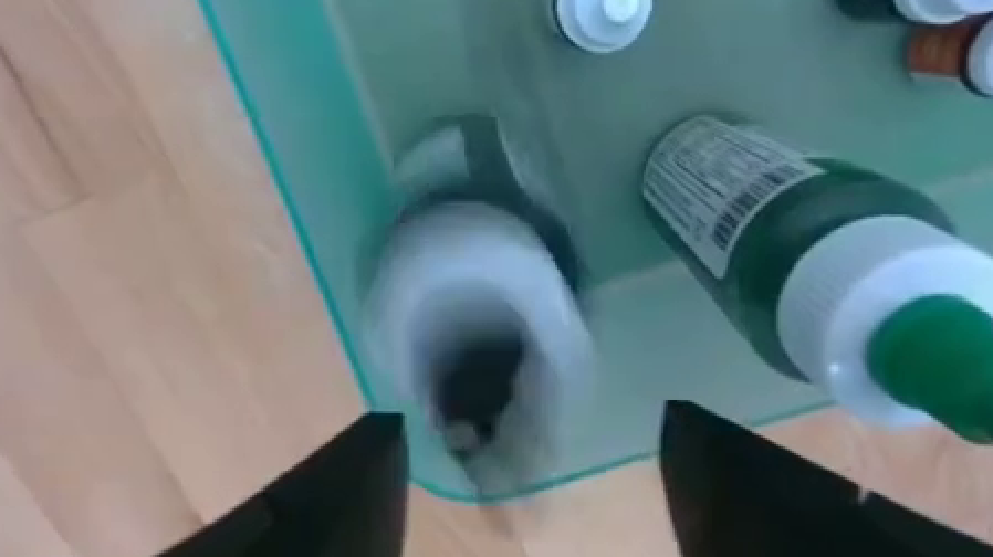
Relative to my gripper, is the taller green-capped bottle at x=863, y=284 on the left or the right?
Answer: right
